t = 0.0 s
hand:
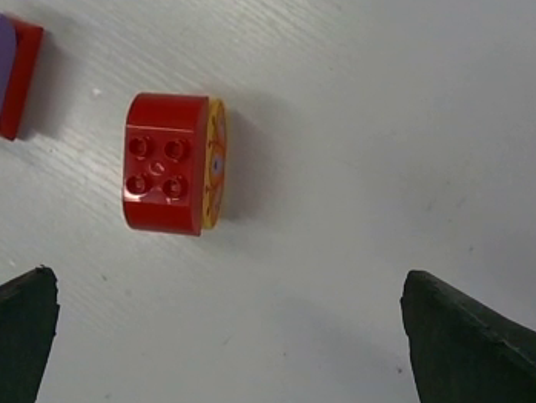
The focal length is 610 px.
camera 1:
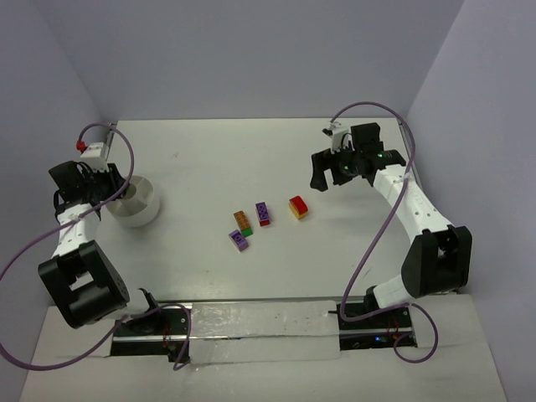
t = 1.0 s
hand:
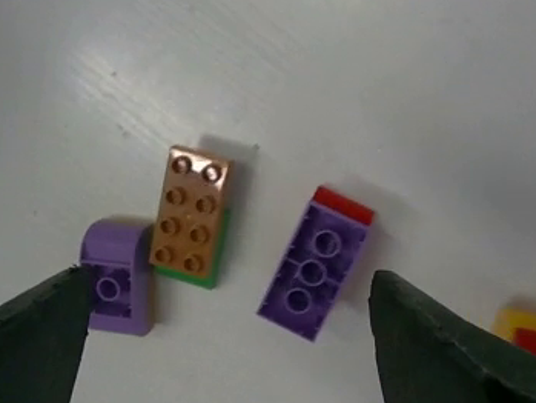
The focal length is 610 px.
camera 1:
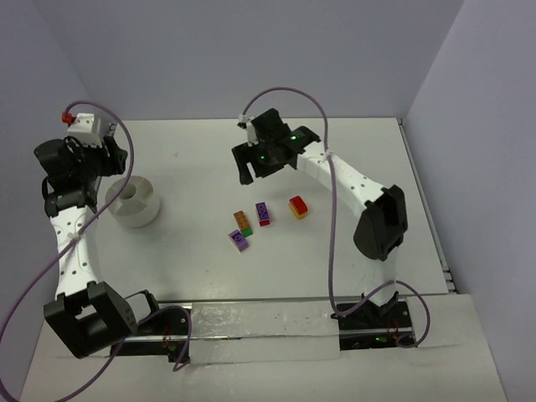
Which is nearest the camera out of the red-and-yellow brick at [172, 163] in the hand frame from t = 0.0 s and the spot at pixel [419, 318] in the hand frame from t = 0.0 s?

The spot at pixel [419, 318] in the hand frame from t = 0.0 s.

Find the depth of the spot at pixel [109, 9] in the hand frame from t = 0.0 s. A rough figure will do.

0.31 m.

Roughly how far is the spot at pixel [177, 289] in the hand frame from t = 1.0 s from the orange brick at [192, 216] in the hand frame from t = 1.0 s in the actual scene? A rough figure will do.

0.06 m.

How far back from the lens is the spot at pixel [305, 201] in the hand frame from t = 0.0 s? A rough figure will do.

0.30 m.

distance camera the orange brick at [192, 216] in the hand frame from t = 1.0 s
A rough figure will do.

0.30 m.

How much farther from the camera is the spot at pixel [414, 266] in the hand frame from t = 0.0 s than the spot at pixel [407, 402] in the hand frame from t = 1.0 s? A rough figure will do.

0.18 m.

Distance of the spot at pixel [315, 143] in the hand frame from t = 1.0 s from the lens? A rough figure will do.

0.31 m.

